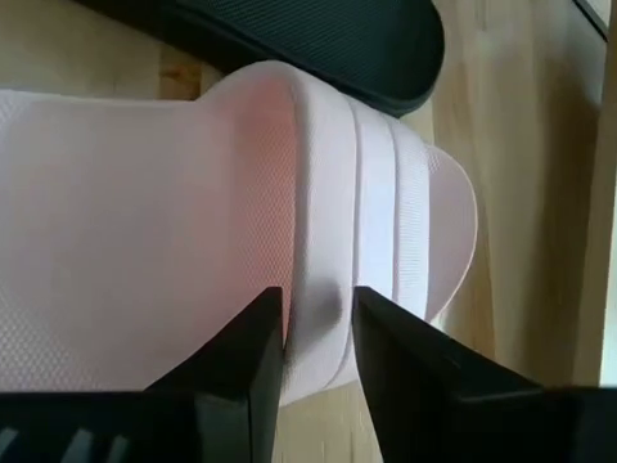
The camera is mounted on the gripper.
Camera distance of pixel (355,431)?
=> 18.0 centimeters.
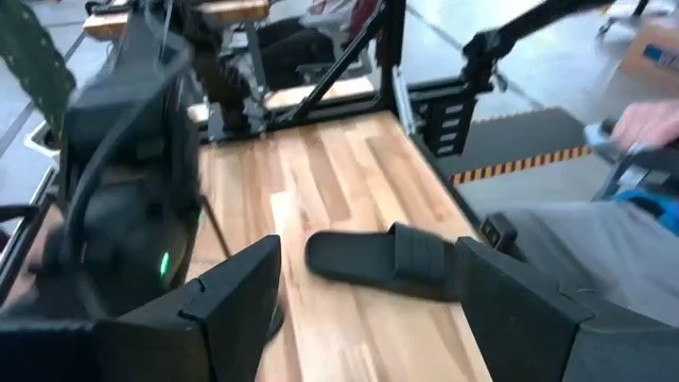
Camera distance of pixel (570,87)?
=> 278.3 centimeters.
